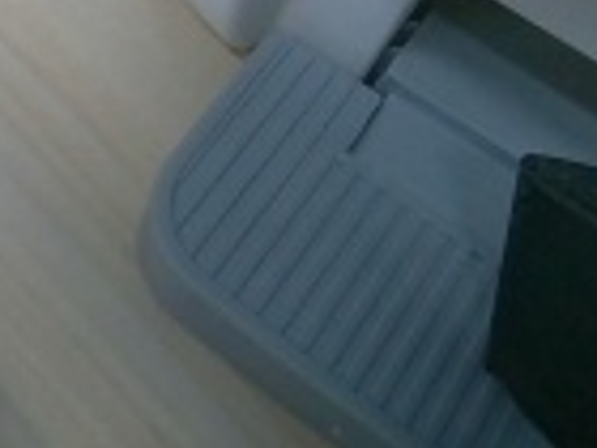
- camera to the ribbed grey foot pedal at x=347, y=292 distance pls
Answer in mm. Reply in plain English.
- In this image, the depth of the ribbed grey foot pedal at x=347, y=292 is roughly 114 mm.
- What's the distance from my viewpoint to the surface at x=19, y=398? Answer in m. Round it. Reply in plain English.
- The surface at x=19, y=398 has a depth from the camera of 0.10 m.
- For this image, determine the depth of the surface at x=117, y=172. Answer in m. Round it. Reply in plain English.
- The camera sees the surface at x=117, y=172 at a depth of 0.12 m.
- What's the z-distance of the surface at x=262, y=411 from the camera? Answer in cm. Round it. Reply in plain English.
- The camera sees the surface at x=262, y=411 at a depth of 11 cm.
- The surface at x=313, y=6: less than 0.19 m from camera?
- yes
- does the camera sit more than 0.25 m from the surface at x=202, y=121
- no
